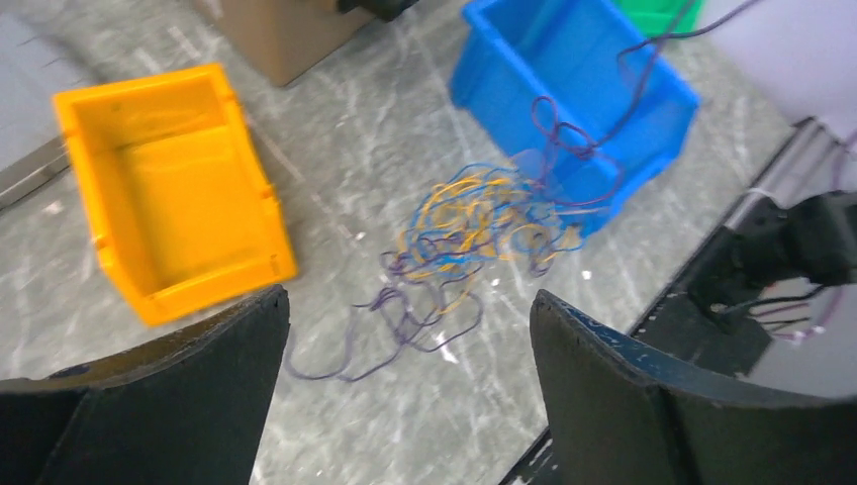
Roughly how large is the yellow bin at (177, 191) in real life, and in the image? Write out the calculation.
Actual span ≈ 18.2 cm
Edge pixels: (143, 79), (209, 304)
Span in the image = √((209 - 143)² + (304 - 79)²) = 234 px
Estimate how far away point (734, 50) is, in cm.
64.2
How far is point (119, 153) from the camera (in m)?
0.385
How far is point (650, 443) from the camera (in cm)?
6.9
